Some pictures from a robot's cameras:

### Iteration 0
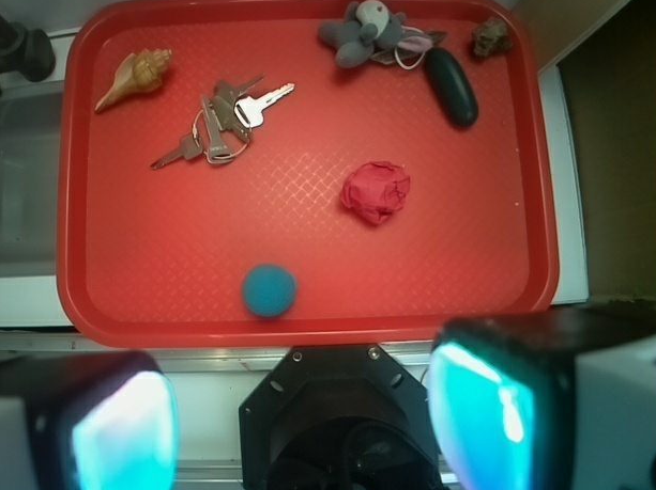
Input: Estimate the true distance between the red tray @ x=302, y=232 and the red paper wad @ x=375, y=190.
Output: 0.071 metres

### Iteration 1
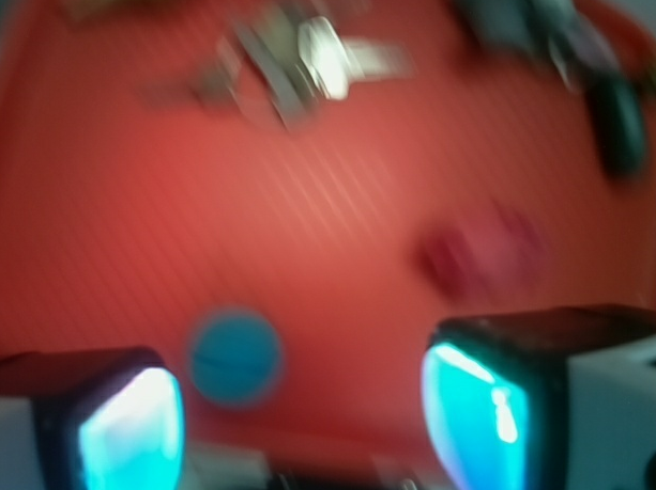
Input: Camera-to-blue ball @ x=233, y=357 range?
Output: 0.170 metres
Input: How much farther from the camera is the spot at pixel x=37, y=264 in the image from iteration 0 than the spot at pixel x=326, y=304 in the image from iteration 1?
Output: 0.096 metres
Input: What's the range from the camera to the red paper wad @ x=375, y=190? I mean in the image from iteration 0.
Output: 0.258 metres
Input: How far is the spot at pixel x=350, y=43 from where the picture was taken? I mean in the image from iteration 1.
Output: 0.184 metres
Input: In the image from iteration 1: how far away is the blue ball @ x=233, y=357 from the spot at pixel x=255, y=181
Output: 0.088 metres
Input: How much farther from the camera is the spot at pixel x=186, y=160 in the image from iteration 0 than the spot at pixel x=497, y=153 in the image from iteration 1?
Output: 0.095 metres
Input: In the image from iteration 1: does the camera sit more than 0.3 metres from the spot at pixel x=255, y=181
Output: no
